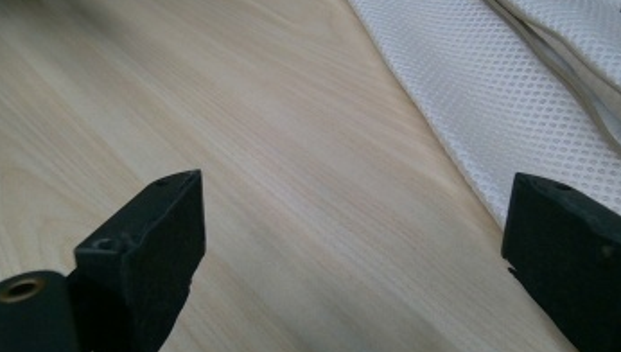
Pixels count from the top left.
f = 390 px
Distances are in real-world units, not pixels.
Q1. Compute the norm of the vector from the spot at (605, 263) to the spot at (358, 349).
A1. 7.8 centimetres.

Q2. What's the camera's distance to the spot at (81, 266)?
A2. 6.2 centimetres.

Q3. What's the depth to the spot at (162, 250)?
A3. 7.2 centimetres.

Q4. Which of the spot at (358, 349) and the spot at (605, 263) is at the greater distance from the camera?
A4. The spot at (358, 349).

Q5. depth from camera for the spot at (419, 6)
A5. 21.8 centimetres.

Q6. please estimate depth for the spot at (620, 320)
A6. 6.4 centimetres.

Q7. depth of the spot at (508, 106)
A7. 17.4 centimetres.

